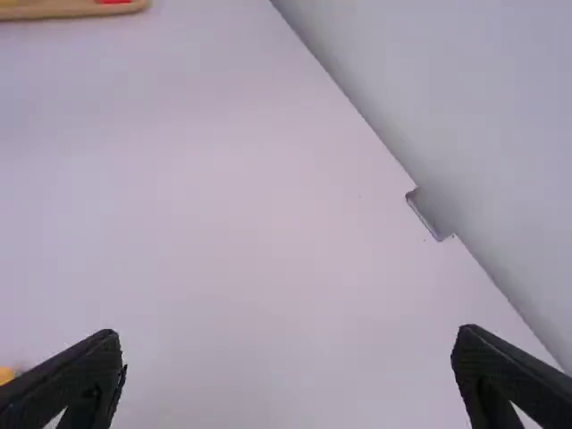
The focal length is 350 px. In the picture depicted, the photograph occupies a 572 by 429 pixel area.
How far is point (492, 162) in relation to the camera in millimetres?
364

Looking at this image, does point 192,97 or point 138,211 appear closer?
point 138,211

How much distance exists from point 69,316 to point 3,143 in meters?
0.159

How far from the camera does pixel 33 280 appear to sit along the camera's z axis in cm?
24.6

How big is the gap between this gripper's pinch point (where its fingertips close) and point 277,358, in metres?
0.194

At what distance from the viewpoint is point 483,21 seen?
0.324 meters

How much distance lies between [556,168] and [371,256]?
0.187m

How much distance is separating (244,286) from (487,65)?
0.310 metres

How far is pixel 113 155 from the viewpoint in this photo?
0.311 m

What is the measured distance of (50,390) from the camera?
0.221 ft

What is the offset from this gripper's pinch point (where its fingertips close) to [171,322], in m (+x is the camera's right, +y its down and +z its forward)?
(-0.088, 0.043, 0.167)

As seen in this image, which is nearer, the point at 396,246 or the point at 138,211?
the point at 138,211

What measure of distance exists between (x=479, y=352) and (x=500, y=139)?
1.099 feet

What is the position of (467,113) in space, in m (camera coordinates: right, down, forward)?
(0.190, -0.111, 0.366)

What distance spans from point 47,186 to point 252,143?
187mm

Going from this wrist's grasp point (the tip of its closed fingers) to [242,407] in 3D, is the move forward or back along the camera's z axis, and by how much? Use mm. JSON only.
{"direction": "forward", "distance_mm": 155}

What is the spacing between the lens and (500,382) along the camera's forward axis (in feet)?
0.245

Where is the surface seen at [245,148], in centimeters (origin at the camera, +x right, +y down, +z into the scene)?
(-4.3, -7.2, 36.2)

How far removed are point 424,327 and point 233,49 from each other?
38.0cm

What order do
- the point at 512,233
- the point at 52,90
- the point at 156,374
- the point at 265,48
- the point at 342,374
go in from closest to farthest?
the point at 156,374, the point at 342,374, the point at 52,90, the point at 512,233, the point at 265,48

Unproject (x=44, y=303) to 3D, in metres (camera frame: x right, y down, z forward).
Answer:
(-0.169, 0.059, 0.242)

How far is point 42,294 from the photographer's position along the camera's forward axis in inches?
9.60

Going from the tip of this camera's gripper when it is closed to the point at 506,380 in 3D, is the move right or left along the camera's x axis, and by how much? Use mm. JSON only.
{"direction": "right", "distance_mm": 45}

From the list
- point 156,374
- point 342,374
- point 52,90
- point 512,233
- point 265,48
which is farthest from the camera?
point 265,48

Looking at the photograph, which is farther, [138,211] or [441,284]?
[441,284]

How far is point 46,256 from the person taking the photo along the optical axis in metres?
0.256

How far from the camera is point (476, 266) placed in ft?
1.276
